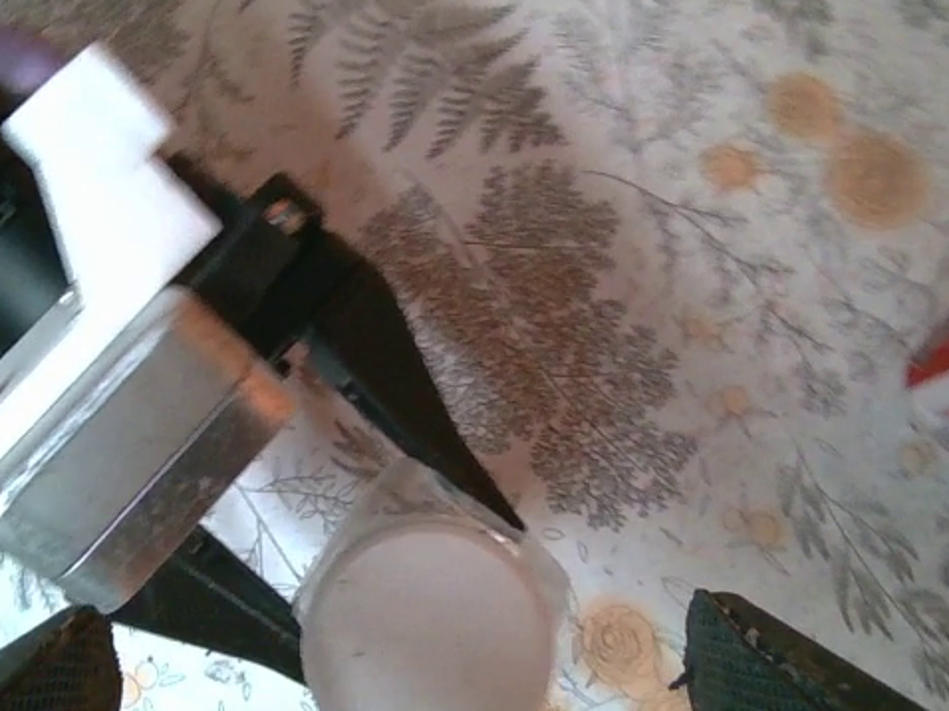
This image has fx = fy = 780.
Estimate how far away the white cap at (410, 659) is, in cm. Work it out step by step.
Actual span ≈ 3.8 cm
Endpoints: (317, 706), (541, 594)
Span in pixels = sqrt((541 - 317)^2 + (706 - 594)^2) = 250 px
Distance from the camera = focal length * actual span / span in pixels = 780 * 3.8 / 250 = 11.9 cm
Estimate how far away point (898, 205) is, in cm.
29.5
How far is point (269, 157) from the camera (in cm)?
31.0
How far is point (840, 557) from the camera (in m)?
0.274
